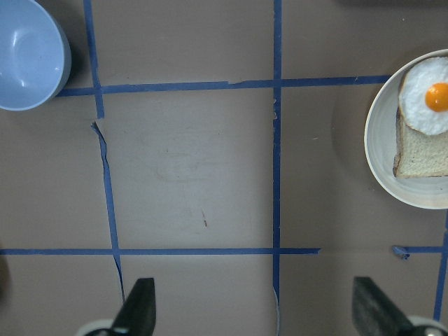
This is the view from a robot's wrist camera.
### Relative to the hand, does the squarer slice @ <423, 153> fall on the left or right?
right

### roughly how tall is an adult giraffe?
an adult giraffe is usually about 4.5 to 5.5 metres tall.

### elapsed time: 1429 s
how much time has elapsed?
1429 seconds

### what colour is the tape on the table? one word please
blue

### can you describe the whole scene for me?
it's a view down onto a grey-brown tabletop marked into a grid with tape. a light blue bowl sits at the top left, and a white plate with a fried egg on a slice of bread is at the right. dark gripper fingers poke in along the bottom edge.

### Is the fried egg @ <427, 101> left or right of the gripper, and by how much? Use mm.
right by 232

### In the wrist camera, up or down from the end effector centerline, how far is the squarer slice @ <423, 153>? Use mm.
up by 50

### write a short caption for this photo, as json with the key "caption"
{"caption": "a robot gripper's view of a taped tabletop with dishes and food"}

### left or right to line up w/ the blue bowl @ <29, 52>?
left

